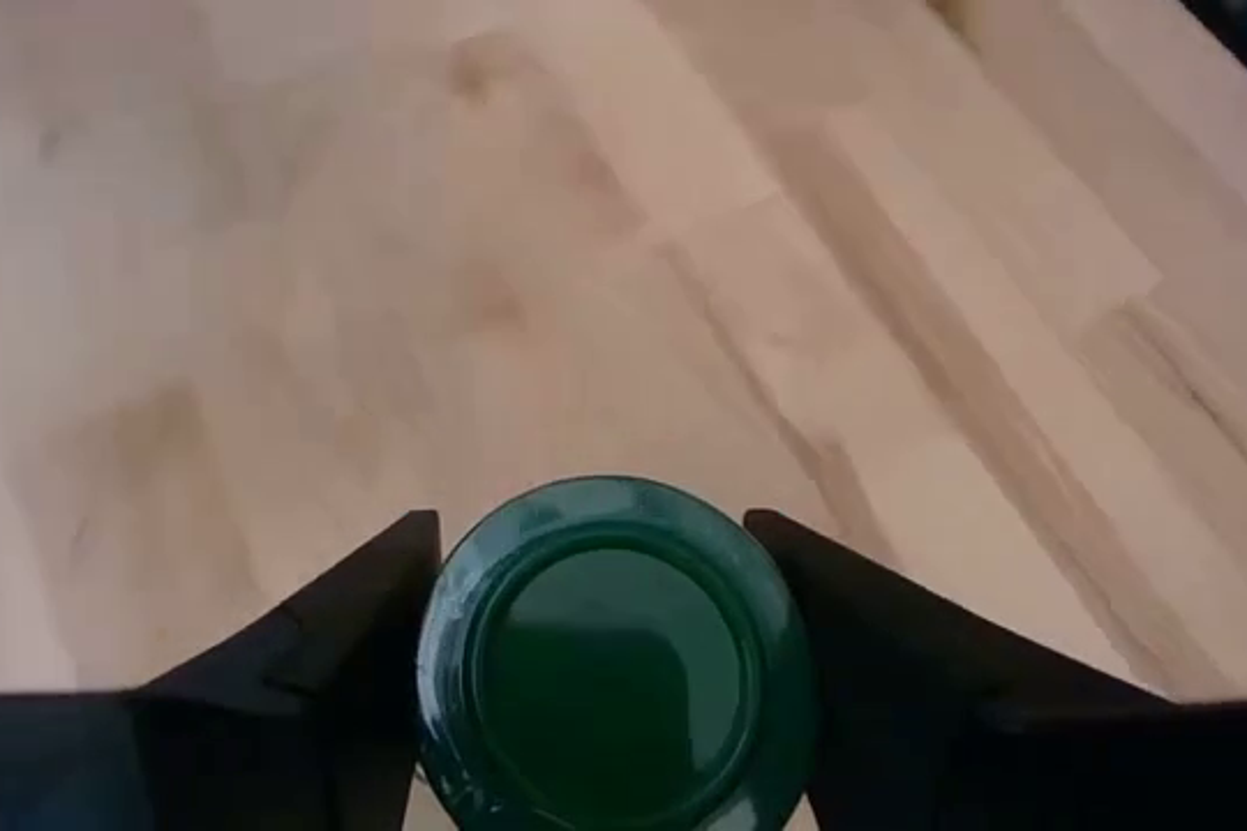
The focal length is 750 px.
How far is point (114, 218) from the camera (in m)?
0.218
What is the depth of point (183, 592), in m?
0.183
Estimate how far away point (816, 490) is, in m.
0.201
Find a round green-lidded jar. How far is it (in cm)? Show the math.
Pixel: (613, 652)
Endpoints: (416, 653), (809, 653)
Size in the image = 809 - 416 = 393 px
True size ~ 4.2 cm
Distance = focal length * true size / size in the image = 750 * 4.2 / 393 = 8.0 cm
